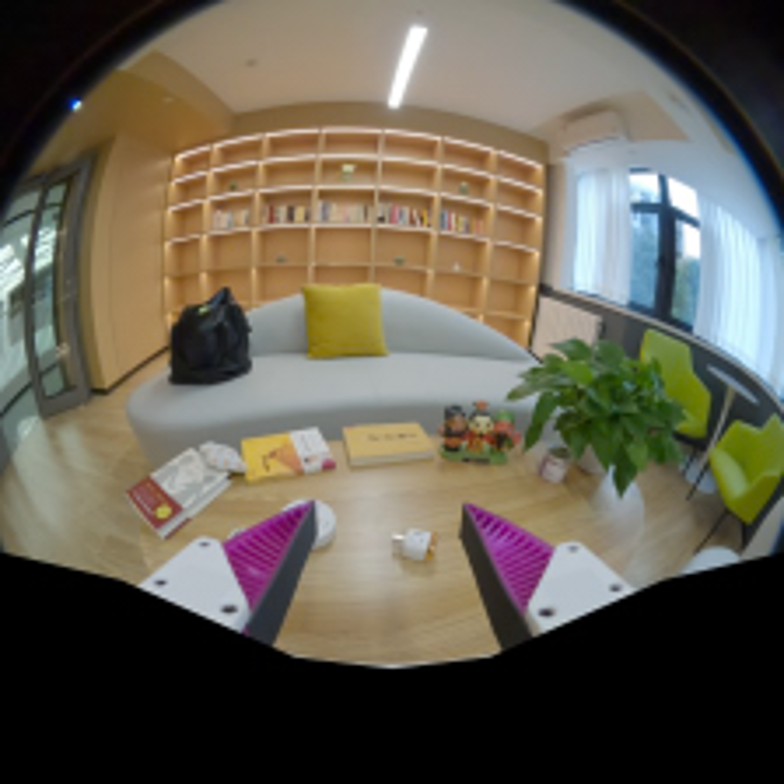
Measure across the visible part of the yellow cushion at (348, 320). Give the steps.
Physical size ≈ 36.2 cm
Edges: (306, 320), (379, 320)
Size in the image = 379 - 306 = 73 px
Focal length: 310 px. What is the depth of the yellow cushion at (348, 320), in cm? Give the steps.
Distance from the camera = focal length · physical size / size in the image = 310 · 36.2 / 73 = 153.7 cm
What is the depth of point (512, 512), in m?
0.553
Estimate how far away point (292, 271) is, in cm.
270.0
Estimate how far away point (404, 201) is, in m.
2.584
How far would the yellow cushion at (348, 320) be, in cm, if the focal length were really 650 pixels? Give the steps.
Distance from the camera = focal length · physical size / size in the image = 650 · 36.2 / 73 = 322.3 cm
